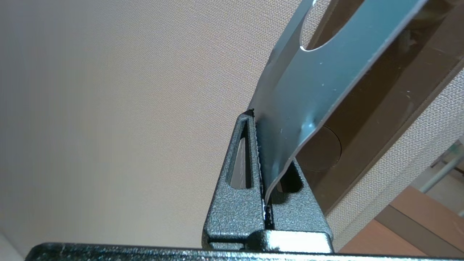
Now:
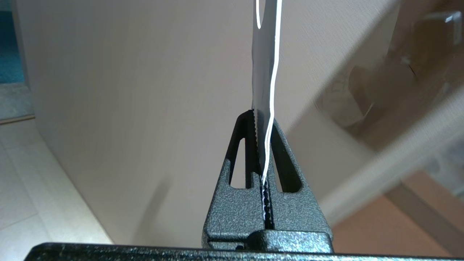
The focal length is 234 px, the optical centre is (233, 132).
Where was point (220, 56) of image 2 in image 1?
[155, 118]
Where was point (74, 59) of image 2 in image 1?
[10, 120]
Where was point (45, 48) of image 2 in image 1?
out of view
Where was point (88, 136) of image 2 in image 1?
[37, 200]
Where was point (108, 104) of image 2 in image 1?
[52, 167]
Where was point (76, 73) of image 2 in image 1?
[15, 135]
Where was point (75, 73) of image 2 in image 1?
[13, 135]
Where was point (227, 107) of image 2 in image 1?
[171, 170]
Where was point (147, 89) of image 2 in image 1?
[89, 151]
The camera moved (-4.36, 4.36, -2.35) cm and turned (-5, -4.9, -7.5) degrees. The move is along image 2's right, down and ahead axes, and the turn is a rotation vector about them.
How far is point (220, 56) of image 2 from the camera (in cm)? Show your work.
In image 1: (155, 118)
Lens distortion: small
With the camera's turn undone = (155, 118) rotated by (5, 4.9, 7.5) degrees = (180, 89)
Parallax in x = 180 - 220 = -40 px
Pixels from centre = 180 - 233 = -53 px
Depth = (focal length * move right - pixels from centre * move ahead) / parallax = (234 * (-4.36) - (-53) * (-2.35)) / (-40) = (-1020.24 - 124.55) / (-40) = -1144.79 / (-40) = 28.6 cm
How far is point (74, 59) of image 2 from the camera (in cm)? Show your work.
In image 1: (10, 120)
Lens distortion: small
With the camera's turn undone = (10, 120) rotated by (5, 4.9, 7.5) degrees = (47, 75)
Parallax in x = 47 - 74 = -27 px
Pixels from centre = 47 - 233 = -186 px
Depth = (focal length * move right - pixels from centre * move ahead) / parallax = (234 * (-4.36) - (-186) * (-2.35)) / (-27) = (-1020.24 - 437.1) / (-27) = -1457.34 / (-27) = 54.0 cm
